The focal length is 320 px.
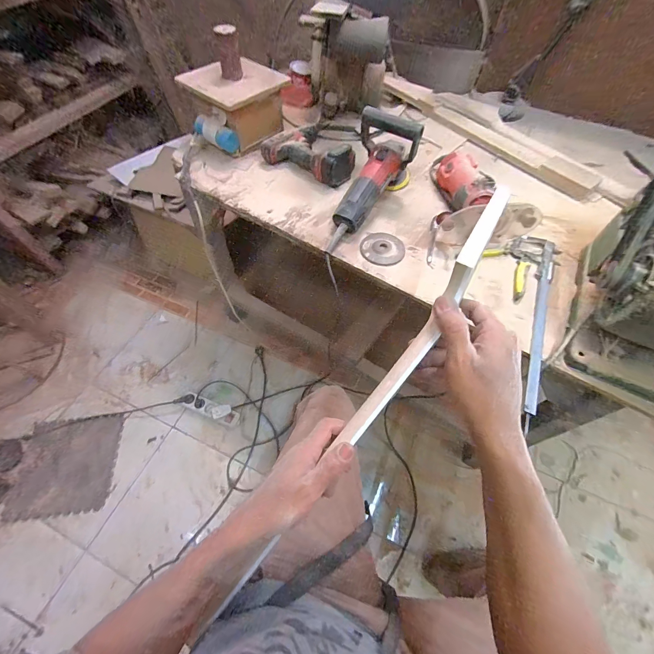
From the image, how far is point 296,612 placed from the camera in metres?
0.39

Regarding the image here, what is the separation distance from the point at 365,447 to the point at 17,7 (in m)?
1.90

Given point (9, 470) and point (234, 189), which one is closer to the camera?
point (234, 189)

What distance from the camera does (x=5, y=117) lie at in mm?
1158

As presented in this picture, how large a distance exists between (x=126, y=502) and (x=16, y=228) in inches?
46.06

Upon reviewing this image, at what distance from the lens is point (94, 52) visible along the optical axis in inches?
51.91

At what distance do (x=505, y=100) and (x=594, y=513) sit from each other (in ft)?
4.28

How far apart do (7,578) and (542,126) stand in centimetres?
198.4

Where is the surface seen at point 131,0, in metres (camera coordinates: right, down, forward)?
(-0.793, -1.325, 1.290)

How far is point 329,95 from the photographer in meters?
0.82

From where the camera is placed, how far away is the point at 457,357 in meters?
0.28

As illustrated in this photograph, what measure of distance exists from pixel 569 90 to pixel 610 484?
3.978 feet

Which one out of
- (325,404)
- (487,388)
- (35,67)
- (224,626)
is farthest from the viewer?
(35,67)

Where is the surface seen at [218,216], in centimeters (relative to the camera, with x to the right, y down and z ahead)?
(-34.8, -35.5, 102.3)

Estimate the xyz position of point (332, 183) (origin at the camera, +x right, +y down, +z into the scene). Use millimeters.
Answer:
(13, -328, 730)

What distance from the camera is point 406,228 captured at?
675mm

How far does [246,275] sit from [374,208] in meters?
0.60

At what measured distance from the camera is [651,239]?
1.452 feet

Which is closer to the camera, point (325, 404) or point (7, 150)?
point (325, 404)

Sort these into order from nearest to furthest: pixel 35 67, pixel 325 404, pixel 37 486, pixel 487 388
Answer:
1. pixel 487 388
2. pixel 325 404
3. pixel 37 486
4. pixel 35 67

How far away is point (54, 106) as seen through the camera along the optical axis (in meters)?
1.29

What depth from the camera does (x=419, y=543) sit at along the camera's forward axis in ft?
3.16

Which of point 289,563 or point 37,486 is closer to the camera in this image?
point 289,563
